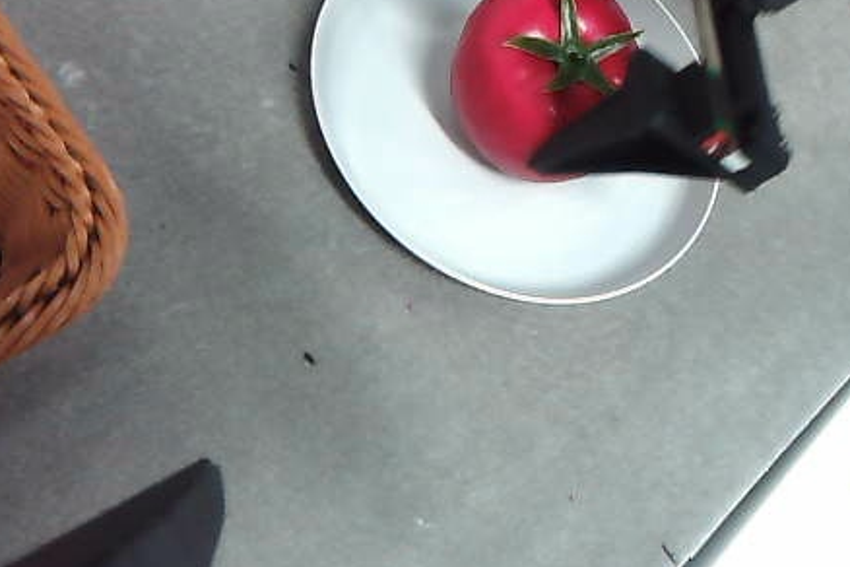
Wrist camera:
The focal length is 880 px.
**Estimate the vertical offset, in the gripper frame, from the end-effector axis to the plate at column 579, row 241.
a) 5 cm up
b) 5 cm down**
b

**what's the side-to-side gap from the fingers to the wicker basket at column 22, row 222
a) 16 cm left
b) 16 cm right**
a

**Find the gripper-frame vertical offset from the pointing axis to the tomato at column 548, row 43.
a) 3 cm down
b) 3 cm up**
b

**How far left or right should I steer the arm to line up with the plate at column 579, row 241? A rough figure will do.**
1 cm right

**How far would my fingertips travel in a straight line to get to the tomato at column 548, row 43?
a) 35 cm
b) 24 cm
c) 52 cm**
b

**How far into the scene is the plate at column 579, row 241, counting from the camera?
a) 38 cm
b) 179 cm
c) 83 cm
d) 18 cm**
a

